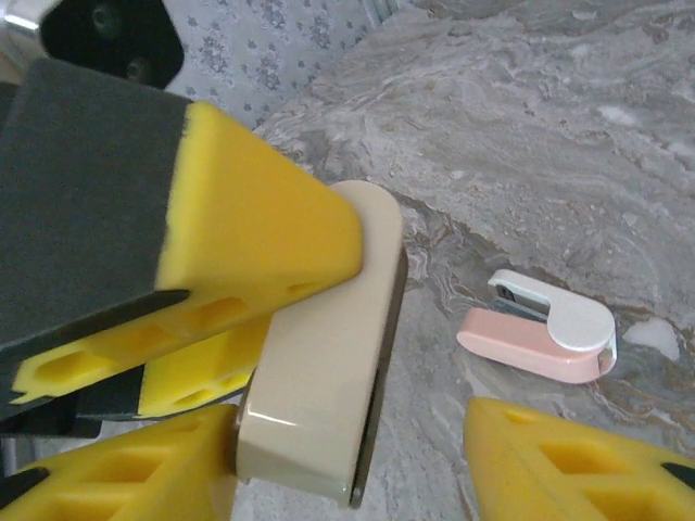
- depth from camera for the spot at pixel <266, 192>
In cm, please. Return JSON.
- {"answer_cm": 7.1}
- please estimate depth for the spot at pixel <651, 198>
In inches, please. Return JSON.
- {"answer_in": 9.3}
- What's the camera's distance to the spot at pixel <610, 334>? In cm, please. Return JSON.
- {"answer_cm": 17.1}
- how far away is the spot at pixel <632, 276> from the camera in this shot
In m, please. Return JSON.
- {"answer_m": 0.211}
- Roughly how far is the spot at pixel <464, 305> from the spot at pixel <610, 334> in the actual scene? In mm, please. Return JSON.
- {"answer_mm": 84}
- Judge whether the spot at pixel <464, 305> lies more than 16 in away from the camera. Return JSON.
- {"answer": false}
